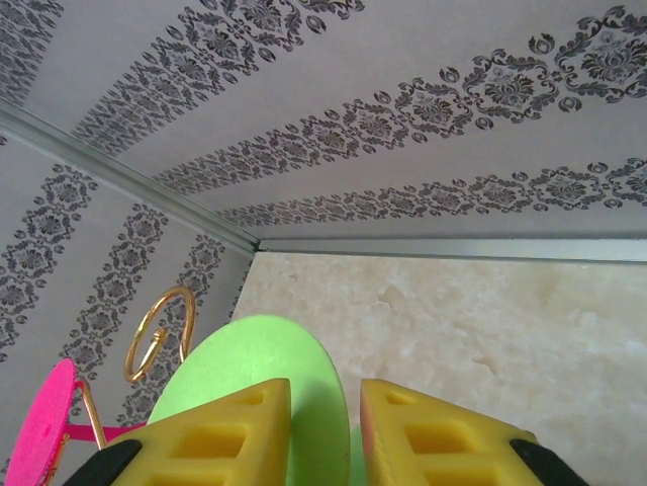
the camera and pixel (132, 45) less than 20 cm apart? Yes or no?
no

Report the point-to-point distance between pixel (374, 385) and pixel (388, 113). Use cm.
about 29.3 cm

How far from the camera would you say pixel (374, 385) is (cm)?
about 8.4 cm

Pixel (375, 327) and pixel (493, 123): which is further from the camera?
pixel (375, 327)

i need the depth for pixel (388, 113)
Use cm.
about 33.6 cm

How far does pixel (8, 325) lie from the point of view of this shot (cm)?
about 60.2 cm

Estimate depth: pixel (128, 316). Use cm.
about 71.9 cm

